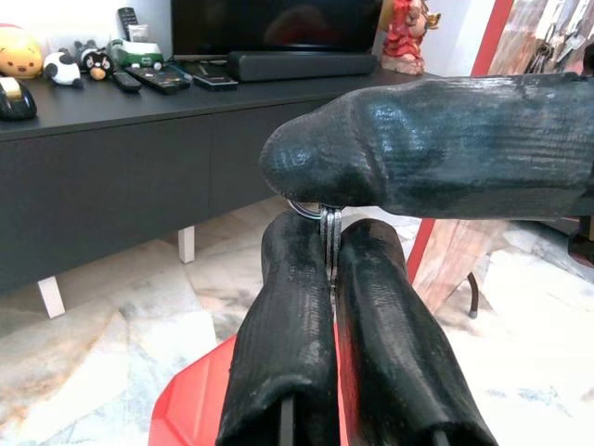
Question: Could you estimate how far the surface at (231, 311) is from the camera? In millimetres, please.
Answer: 1114 millimetres

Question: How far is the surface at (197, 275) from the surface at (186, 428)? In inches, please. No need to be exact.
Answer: 33 inches

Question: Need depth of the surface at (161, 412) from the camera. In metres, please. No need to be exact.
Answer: 0.42 metres

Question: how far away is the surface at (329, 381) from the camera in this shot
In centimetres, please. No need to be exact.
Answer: 6 centimetres

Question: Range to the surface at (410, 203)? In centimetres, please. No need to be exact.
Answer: 7 centimetres

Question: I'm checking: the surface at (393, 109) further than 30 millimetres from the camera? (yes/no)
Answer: yes

